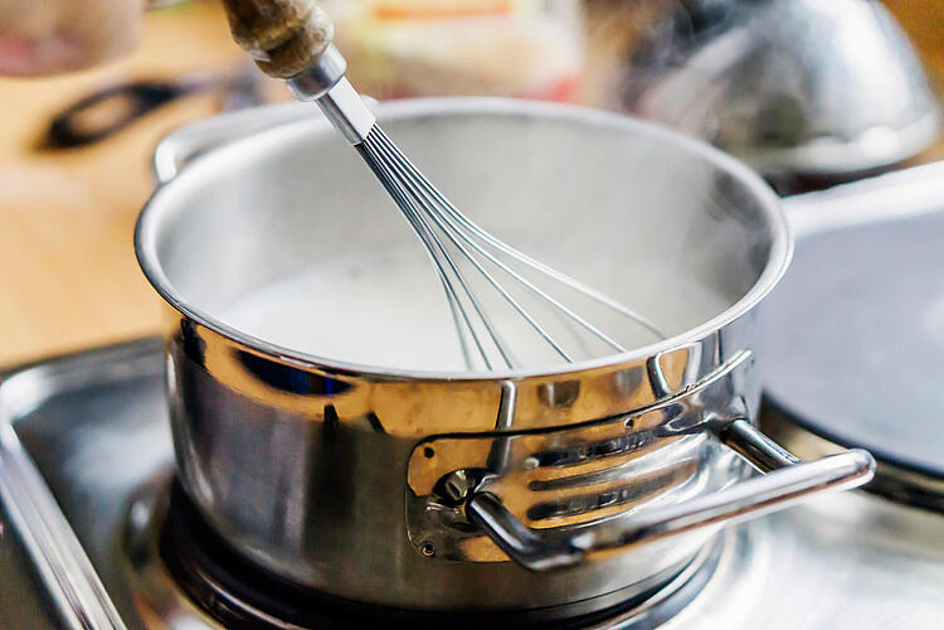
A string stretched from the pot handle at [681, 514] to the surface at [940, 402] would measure 201mm.
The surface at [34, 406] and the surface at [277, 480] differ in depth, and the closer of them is the surface at [277, 480].
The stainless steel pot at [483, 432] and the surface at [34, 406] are 226mm apart.
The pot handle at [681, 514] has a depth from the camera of 397mm.
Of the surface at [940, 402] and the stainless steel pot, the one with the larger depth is the surface at [940, 402].
